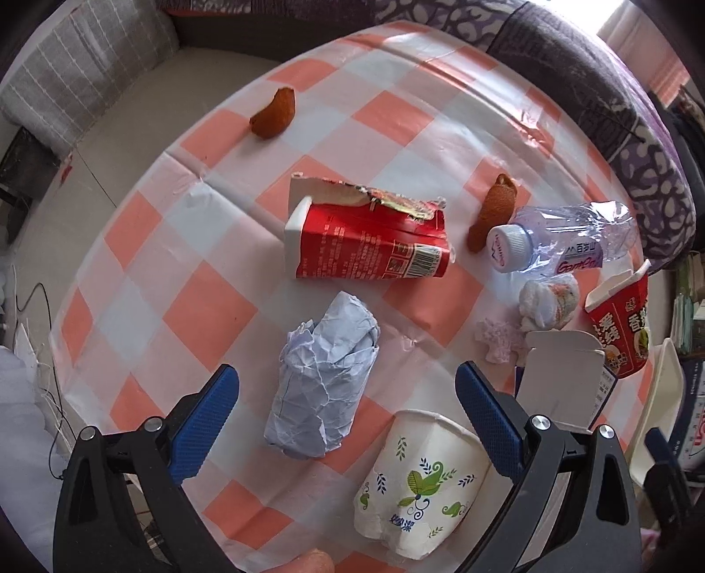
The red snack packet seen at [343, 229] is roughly 5.2 centimeters across.
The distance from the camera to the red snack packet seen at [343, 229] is 13.9 centimeters.
